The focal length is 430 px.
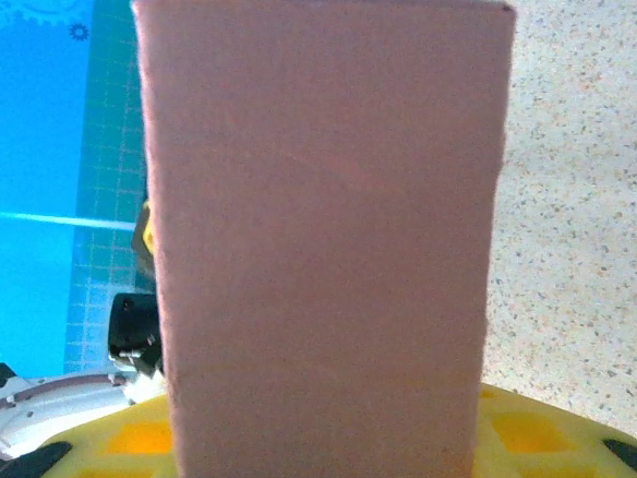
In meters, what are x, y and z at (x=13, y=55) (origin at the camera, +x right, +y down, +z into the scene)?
(-0.504, -0.304, 0.706)

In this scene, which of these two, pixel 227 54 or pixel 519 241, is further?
pixel 519 241

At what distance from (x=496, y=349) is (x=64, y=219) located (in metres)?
0.744

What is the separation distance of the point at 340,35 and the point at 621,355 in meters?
0.240

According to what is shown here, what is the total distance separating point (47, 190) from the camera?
0.744 m

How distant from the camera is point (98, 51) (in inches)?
29.23

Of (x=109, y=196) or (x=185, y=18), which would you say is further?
(x=109, y=196)

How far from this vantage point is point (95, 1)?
73.1cm

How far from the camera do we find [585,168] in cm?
24.5

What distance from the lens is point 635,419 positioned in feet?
0.671

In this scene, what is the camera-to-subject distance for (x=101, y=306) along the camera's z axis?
31.29 inches

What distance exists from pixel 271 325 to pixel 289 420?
1.4 centimetres

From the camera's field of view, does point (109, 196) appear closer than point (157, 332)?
No

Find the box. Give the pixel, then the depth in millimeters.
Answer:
(325, 220), 53 millimeters

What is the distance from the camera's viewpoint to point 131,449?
6.8 cm

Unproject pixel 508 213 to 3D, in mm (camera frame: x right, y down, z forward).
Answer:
(136, -18, 301)

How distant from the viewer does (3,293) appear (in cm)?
73.8

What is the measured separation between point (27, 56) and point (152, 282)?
43.6 centimetres
